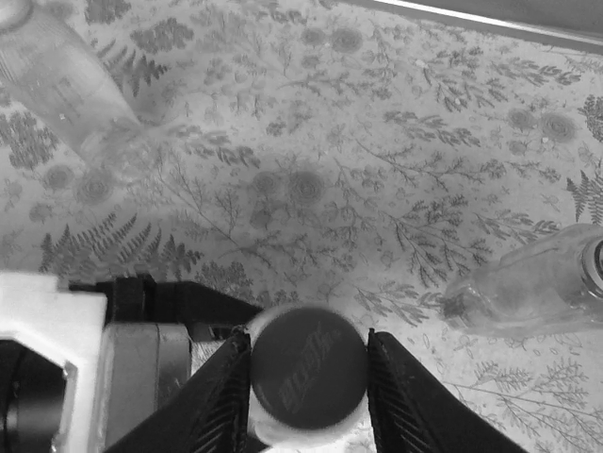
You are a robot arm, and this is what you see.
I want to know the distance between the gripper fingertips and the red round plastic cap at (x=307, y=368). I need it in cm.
It measures 0.6cm.

